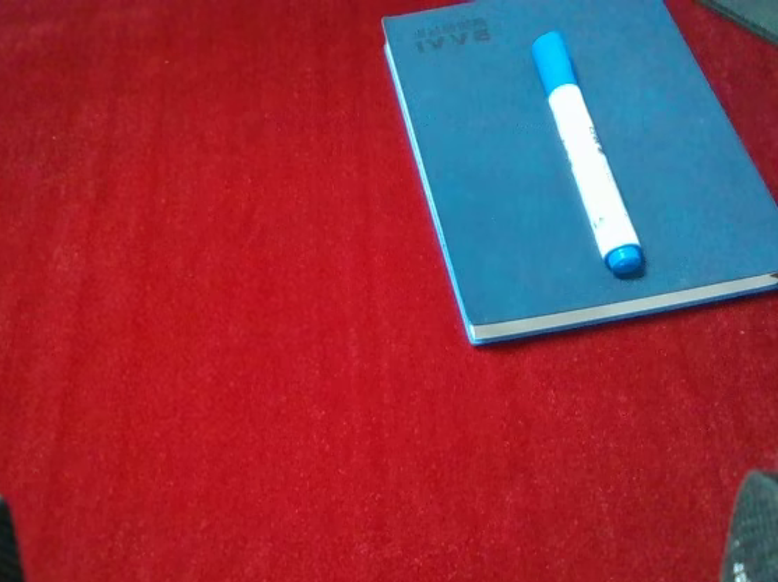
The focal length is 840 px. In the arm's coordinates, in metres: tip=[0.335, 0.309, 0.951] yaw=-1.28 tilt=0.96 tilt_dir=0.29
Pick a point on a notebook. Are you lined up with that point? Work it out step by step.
Notebook: at (666, 182)
Spot straight below the gripper: below the image
Gap right in the image ≈ 0.153 m
Gap up in the image ≈ 0.236 m
Image right, in the arm's axes = (cos(yaw), sin(yaw)) = (cos(-1.28), sin(-1.28)) = (0.287, -0.958)
Image up, in the arm's axes = (-sin(yaw), cos(yaw)) = (0.958, 0.287)
Move = gap right × image right + gap up × image up = 0.153 × (0.287, -0.958) + 0.236 × (0.958, 0.287) = (0.270, -0.079) m
Goal = tip + move = (0.335, 0.309) + (0.270, -0.079) = (0.605, 0.230) m
Length of the move = √(0.270² + (-0.079)²) = 0.281 m
Lined up (within 0.02 m)? 0.281 ≥ 0.02, so no
